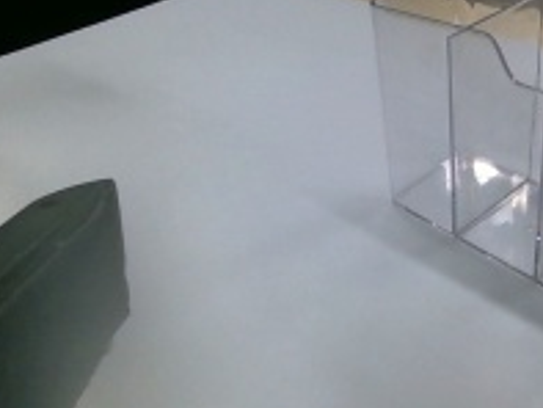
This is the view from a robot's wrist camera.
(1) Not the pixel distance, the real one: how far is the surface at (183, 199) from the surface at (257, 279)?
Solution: Roughly 3.2 inches
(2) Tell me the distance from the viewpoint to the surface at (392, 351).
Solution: Roughly 8.6 inches
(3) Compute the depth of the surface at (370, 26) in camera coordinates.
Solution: Roughly 18.6 inches
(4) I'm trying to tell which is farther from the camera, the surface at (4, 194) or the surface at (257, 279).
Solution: The surface at (4, 194)
